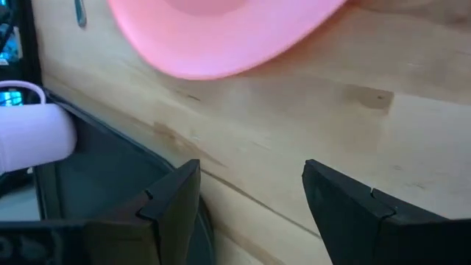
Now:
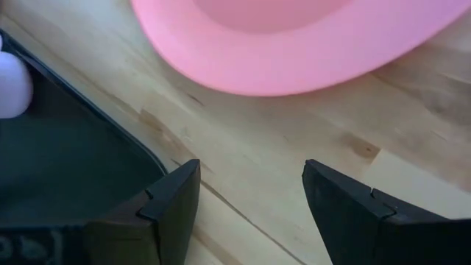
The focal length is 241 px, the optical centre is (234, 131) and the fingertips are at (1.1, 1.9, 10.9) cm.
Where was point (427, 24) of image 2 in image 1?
out of view
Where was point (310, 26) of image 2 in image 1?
out of view
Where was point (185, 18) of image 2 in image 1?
[164, 21]
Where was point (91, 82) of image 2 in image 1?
[113, 110]
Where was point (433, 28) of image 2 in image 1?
out of view
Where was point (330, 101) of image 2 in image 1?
[322, 56]
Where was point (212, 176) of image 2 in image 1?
[226, 170]
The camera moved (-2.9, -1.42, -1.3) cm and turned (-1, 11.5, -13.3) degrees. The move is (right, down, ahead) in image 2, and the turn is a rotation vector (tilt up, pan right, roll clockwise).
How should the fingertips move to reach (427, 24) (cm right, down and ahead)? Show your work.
Same point in image 1: out of view, so can't triangulate
Estimated depth ~ 10.3 cm
Right of the camera ~ 8.4 cm
Down from the camera ~ -4.7 cm
From the fingertips = (right, down, depth) - fingertips = (8.4, -4.7, 10.3) - (1.1, 1.9, 10.9) = (7.3, -6.6, -0.6) cm
Between the fingers? no
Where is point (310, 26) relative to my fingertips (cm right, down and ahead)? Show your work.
Same point in image 1: out of view, so can't triangulate
Estimated depth ~ 14.1 cm
Right of the camera = (x - centre x) * depth / focal length = (310 - 234) * 14.1 / 241 = 4.4 cm
Down from the camera = (y - centre y) * depth / focal length = (26 - 131) * 14.1 / 241 = -6.1 cm
From the fingertips = (right, down, depth) - fingertips = (4.4, -6.1, 14.1) - (1.1, 1.9, 10.9) = (3.3, -8.0, 3.2) cm
Between the fingers? no
